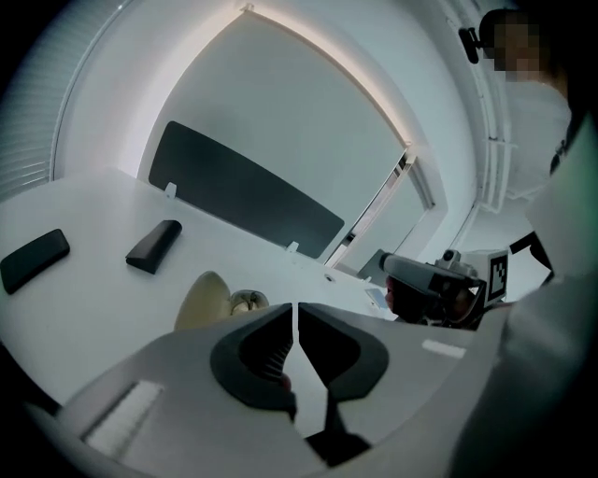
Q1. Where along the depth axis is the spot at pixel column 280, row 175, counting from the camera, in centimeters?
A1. Approx. 62.9 centimeters

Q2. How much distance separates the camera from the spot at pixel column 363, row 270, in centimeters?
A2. Approx. 83.4 centimeters

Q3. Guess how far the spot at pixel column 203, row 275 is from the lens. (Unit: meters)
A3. Approx. 0.220 meters

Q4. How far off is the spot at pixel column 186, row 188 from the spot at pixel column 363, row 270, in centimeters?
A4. Approx. 99.2 centimeters

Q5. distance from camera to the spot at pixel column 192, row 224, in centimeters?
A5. Approx. 37.7 centimeters

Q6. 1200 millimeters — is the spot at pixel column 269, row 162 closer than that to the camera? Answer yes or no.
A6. Yes

